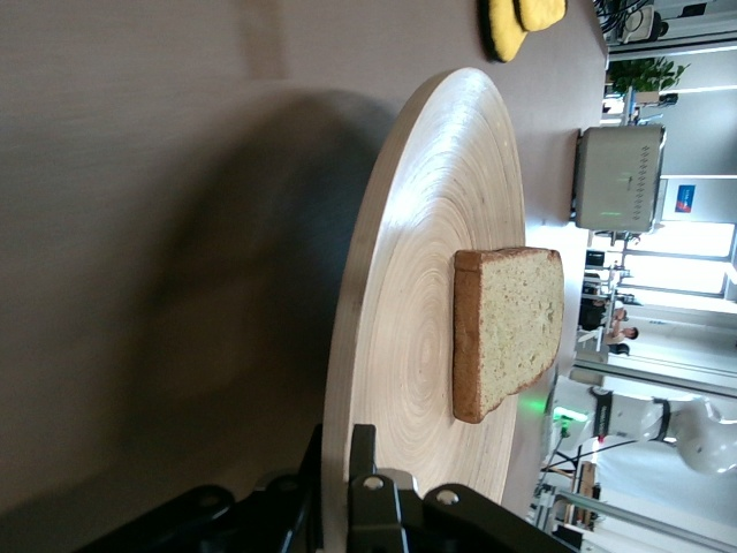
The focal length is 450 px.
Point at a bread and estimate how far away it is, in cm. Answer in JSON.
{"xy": [506, 324], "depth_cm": 29.3}
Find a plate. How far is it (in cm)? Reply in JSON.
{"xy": [426, 289], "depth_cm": 24.1}
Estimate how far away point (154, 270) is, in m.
0.14
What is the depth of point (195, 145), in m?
0.15
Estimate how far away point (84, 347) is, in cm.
12.3
